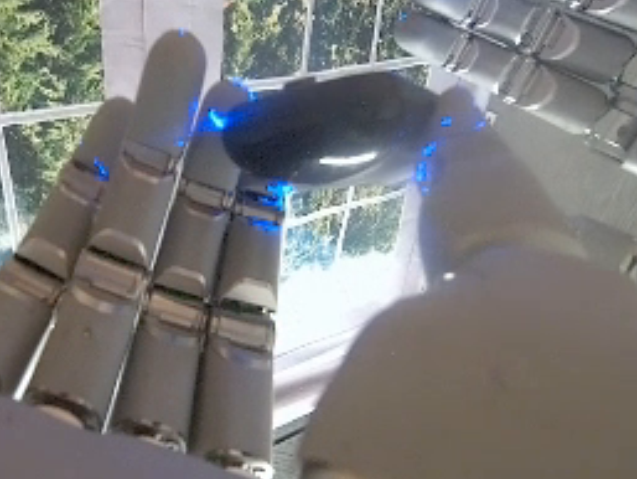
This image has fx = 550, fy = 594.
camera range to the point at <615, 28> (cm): 27.1
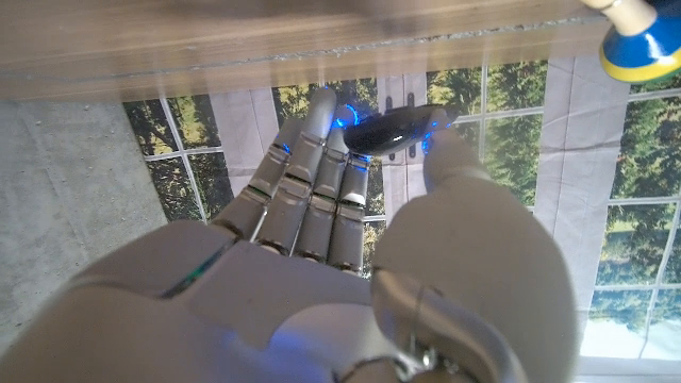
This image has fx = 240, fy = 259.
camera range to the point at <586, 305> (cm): 59.3
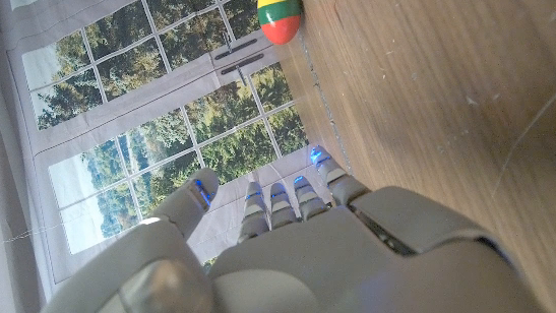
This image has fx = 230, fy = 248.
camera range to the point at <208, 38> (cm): 66.3
